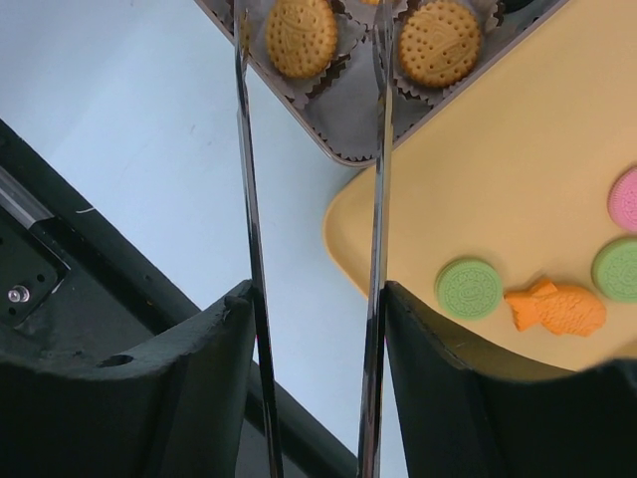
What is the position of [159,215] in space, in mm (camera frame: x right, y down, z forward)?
(-119, -19, 284)

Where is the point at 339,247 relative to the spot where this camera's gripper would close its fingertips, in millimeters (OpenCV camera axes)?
(13, -13, 124)

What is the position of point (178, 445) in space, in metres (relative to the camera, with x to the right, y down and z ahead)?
(-0.026, 0.036, 0.068)

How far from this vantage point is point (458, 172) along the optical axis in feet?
0.845

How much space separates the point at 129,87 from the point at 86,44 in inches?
1.52

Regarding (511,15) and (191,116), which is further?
(191,116)

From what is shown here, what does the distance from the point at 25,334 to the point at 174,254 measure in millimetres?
147

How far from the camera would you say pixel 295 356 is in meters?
0.302

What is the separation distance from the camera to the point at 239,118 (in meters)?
0.260

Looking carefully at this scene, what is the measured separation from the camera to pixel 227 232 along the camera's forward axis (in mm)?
283

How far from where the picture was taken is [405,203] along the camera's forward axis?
0.869 feet

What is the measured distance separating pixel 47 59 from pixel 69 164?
71mm

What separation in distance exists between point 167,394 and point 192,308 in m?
0.256

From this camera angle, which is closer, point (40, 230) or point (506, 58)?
point (506, 58)

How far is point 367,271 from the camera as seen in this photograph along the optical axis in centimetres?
27.8

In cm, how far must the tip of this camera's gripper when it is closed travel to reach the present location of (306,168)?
13.6

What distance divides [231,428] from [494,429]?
7.0 cm

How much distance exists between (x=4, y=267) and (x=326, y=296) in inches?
9.69

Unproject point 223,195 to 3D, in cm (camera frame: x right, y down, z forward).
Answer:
(-7.1, -3.3, 27.7)

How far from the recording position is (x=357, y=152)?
0.233 m

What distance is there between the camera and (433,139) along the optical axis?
25.3 centimetres

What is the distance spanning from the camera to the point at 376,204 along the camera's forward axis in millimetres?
263

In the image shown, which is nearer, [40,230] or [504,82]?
[504,82]

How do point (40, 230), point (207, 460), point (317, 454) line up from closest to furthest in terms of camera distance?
point (207, 460) < point (40, 230) < point (317, 454)

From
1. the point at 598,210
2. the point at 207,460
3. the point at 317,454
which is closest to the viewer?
the point at 207,460

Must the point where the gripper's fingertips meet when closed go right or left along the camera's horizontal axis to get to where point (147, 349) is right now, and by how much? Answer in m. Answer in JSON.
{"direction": "left", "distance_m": 0.036}

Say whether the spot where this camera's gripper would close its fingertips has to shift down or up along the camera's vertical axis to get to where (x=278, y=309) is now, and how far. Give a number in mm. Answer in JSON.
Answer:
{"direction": "down", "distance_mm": 34}
